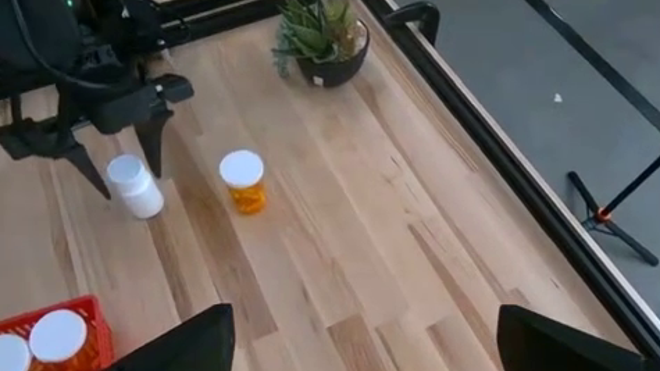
If the gripper shifted slightly left, as seen from its camera, would its distance to the white cap at 59,335 become smaller or larger?
[A] smaller
[B] larger
A
Suppose the picture is drawn on a screen starting at its bottom row. Which shows up first, the white cap at 59,335 or the bottle at 129,174?
[A] the bottle
[B] the white cap
B
